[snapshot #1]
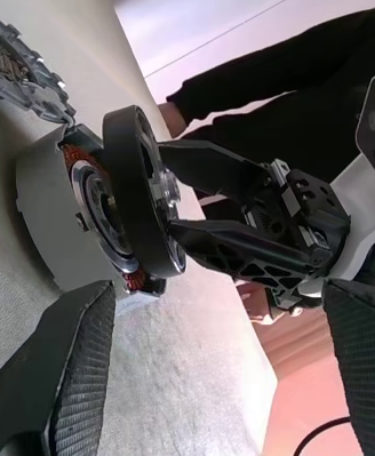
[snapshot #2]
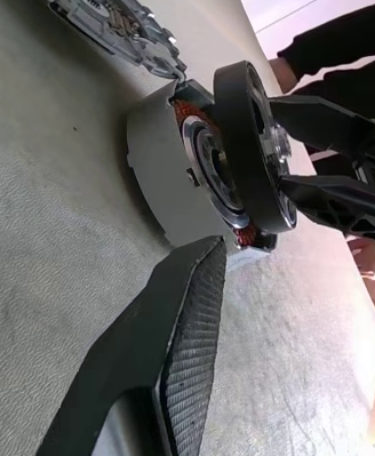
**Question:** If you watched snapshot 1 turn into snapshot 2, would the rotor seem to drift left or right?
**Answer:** right

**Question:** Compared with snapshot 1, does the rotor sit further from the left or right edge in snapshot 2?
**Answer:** left

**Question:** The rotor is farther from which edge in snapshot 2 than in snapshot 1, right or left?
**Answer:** left

